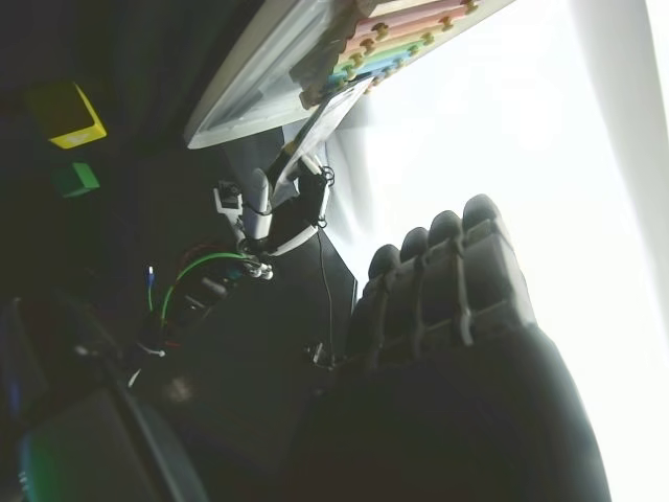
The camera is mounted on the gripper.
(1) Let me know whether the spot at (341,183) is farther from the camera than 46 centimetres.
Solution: Yes
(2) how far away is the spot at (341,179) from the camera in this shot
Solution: 66.5 centimetres
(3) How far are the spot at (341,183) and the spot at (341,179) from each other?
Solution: 0.9 centimetres
